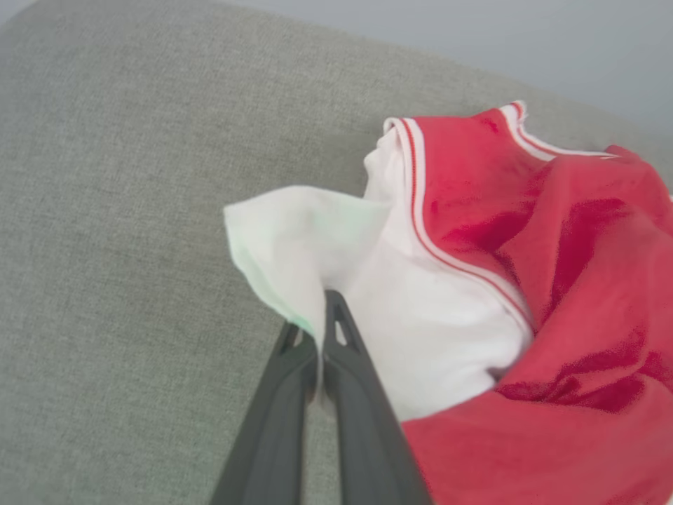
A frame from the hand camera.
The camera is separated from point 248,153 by 21.9cm.
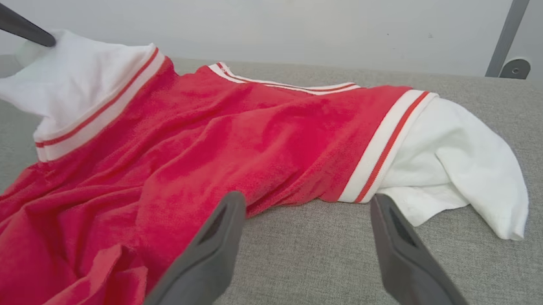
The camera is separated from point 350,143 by 20.3cm.
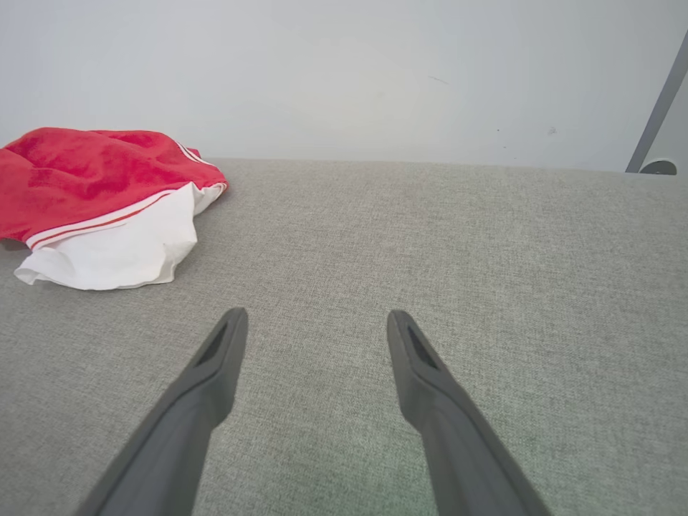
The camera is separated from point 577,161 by 50.4cm.
